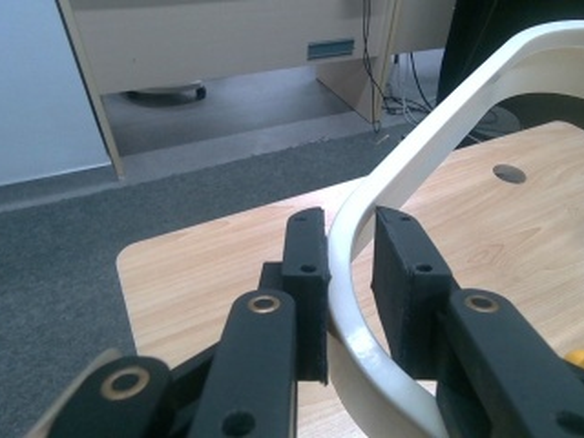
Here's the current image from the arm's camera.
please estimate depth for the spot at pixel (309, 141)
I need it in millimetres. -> The depth is 1724 mm.
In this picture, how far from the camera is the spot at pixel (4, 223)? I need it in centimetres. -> Depth: 129.7 cm.
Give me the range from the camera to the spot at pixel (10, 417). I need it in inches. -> I'd say 34.5 in.
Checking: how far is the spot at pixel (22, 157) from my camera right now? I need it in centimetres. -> Roughly 131.2 cm from the viewpoint.
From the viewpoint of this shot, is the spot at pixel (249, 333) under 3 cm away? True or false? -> false
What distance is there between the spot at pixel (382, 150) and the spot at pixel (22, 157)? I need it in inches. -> About 52.0 in apart.
